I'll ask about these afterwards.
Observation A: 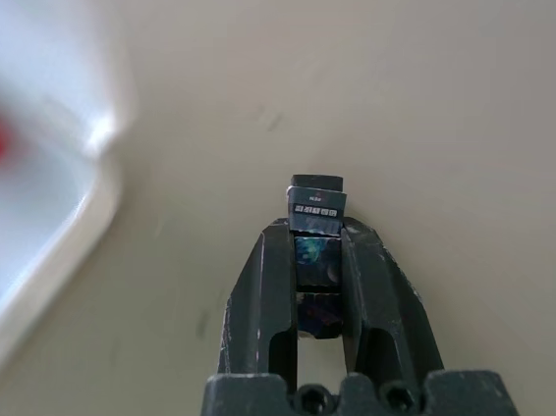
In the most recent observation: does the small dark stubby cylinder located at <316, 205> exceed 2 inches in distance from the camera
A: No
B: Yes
B
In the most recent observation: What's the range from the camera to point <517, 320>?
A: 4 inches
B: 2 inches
A
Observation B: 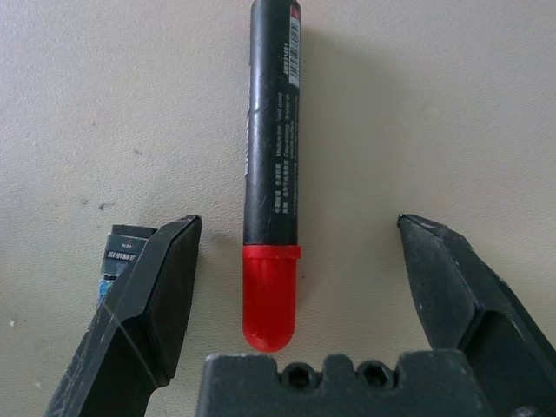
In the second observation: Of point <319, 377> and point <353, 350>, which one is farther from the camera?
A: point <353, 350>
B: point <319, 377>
A
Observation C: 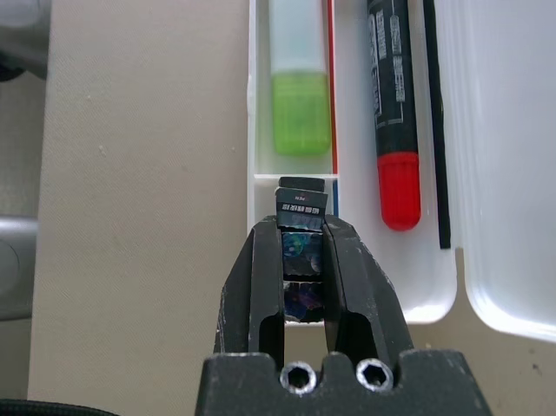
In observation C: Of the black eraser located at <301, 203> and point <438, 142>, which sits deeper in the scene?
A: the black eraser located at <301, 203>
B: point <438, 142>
B
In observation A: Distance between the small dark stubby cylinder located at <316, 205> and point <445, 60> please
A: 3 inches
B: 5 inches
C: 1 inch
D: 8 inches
A
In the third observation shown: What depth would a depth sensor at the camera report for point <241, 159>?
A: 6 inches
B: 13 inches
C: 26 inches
A
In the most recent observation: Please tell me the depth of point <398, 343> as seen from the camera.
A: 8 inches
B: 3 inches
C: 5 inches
B
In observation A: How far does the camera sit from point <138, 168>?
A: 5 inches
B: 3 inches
A
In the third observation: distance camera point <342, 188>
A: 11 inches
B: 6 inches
B
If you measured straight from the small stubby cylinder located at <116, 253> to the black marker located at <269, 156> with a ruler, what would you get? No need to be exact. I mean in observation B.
2 inches
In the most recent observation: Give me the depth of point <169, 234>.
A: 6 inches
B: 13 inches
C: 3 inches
A
